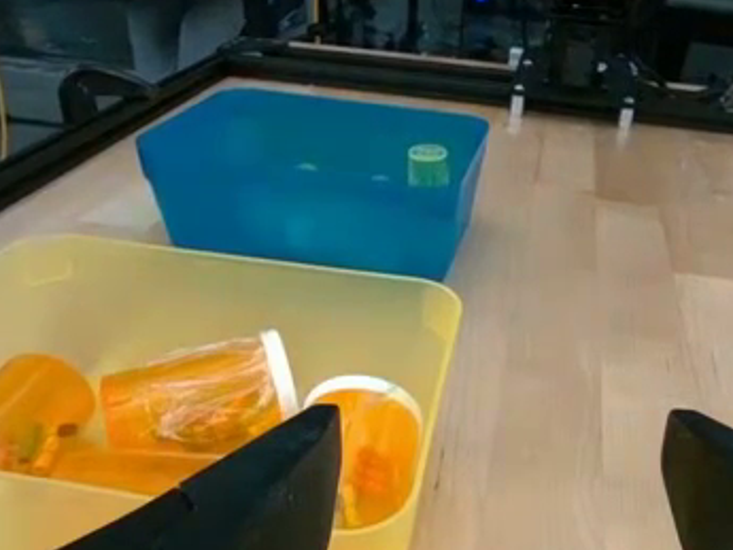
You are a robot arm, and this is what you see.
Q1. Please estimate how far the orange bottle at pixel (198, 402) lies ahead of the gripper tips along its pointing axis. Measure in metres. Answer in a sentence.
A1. The remaining forward travel before the fingers are even with the orange bottle at pixel (198, 402) is 0.131 metres.

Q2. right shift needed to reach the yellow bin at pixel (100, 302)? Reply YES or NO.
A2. NO.

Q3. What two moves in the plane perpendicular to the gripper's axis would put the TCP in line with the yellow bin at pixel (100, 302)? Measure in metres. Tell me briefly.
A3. You'd move 0.165 metres to the left and 0.041 metres down.

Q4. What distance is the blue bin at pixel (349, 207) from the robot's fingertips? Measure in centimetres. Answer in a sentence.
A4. Right now, the blue bin at pixel (349, 207) is 28.2 centimetres from the gripper tips.

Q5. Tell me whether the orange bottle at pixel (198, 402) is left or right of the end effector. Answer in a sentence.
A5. With respect to the fingers, the orange bottle at pixel (198, 402) is located on the left.

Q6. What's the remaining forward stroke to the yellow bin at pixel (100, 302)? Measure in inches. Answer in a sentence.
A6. The forward offset of the yellow bin at pixel (100, 302) from the gripper's fingertips along the gripper's axis is 7.7 inches.

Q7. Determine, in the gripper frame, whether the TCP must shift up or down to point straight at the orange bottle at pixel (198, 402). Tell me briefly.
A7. Move the gripper down.

